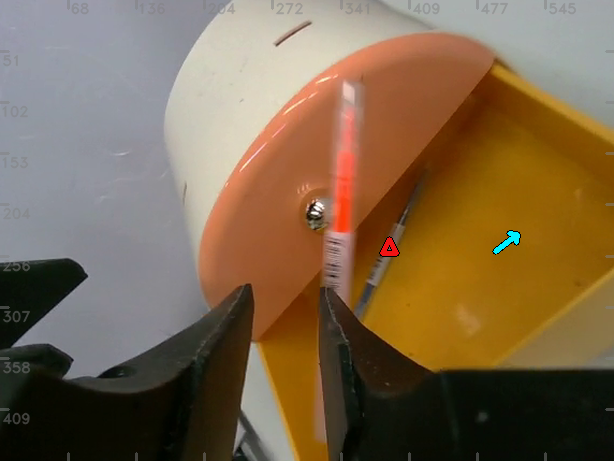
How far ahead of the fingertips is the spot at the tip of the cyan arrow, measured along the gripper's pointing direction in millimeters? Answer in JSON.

{"result_mm": 83}

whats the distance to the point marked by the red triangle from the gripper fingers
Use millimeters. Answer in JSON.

{"result_mm": 175}

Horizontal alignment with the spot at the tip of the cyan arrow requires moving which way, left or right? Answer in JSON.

{"result": "right"}

